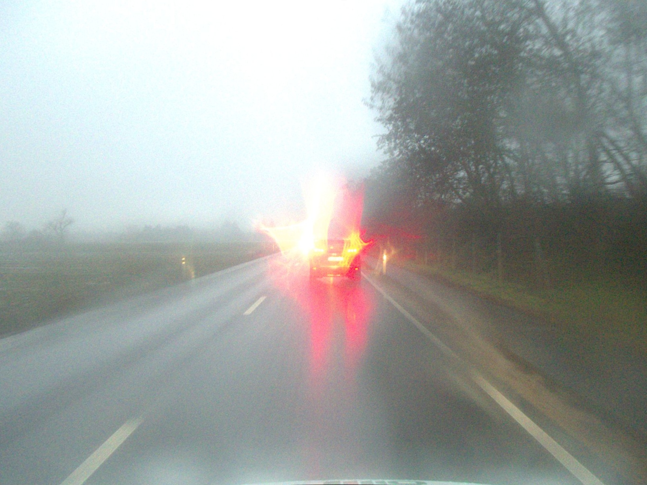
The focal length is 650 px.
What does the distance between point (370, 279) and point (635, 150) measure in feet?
28.3

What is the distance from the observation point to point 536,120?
21.0 meters

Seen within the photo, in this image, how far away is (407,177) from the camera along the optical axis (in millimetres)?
34941

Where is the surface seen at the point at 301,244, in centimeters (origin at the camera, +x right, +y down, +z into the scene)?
(-73, 7, 2132)

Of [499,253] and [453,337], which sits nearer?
[453,337]

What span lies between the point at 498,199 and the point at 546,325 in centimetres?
1967

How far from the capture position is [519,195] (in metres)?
29.2

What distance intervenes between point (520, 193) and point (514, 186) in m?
0.52

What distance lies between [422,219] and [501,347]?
144ft

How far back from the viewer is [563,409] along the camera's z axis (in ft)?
20.8

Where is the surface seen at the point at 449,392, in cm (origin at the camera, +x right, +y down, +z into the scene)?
(129, 147, 666)

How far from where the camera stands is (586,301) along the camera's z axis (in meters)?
17.5

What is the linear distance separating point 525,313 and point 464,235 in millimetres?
25243

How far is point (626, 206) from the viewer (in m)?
17.3

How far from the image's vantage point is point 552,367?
8.79m

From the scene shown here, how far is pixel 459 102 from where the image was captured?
874 inches

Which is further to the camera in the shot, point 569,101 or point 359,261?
point 359,261

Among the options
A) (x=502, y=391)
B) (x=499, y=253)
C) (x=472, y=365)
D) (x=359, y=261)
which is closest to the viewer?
(x=502, y=391)

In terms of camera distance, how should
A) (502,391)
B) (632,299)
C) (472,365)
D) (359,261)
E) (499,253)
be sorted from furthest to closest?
1. (499,253)
2. (359,261)
3. (632,299)
4. (472,365)
5. (502,391)

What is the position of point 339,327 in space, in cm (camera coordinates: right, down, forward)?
(53, 260, 2105)

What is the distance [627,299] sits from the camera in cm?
1423

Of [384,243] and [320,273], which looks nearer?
[320,273]

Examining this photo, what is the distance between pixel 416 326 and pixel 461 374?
4.50 m
